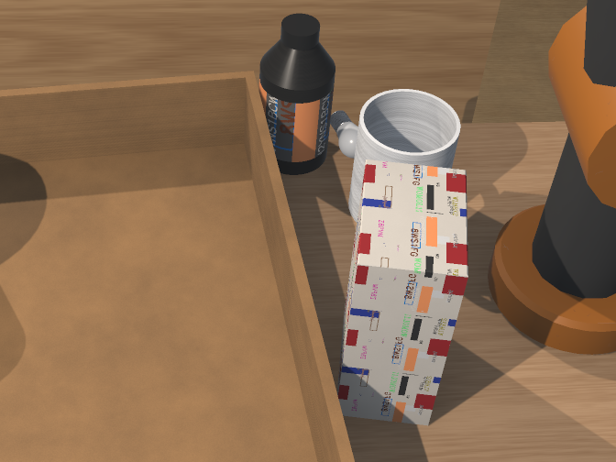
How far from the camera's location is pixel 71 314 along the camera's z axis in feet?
2.46

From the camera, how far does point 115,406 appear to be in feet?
2.30

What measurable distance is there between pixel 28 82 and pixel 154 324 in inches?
25.48

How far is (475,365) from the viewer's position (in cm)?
74.8

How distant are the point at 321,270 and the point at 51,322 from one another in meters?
0.21

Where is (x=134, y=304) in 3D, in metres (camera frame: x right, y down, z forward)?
(-0.128, 0.055, 0.762)

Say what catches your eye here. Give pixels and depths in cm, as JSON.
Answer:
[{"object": "bottle", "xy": [298, 95], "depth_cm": 80.9}, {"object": "box", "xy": [402, 290], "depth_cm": 60.9}, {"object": "bulb", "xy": [345, 132], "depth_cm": 87.6}]

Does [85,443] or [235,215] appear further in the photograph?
[235,215]

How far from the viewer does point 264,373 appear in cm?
72.7

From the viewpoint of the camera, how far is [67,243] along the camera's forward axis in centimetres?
79.9

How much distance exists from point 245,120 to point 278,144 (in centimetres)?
3.9

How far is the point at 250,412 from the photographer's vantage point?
0.70 m

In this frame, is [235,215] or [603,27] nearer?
[603,27]

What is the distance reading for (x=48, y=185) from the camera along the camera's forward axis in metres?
0.84

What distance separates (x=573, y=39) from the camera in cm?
66.8

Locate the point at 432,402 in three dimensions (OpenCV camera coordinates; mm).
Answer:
(83, 114, 689)

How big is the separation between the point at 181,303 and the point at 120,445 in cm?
12.6
